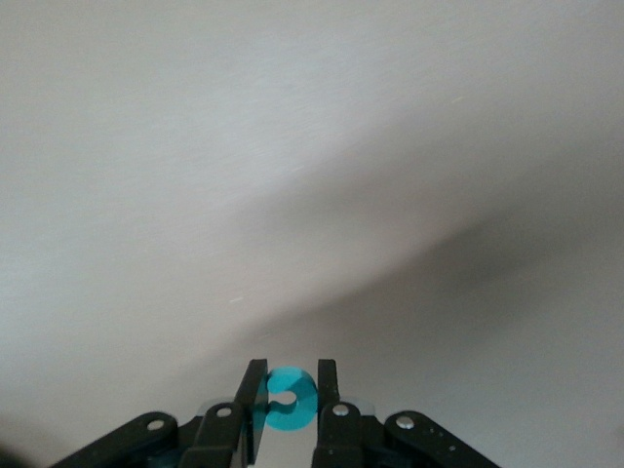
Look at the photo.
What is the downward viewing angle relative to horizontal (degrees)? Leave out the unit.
77

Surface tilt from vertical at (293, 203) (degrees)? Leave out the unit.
90

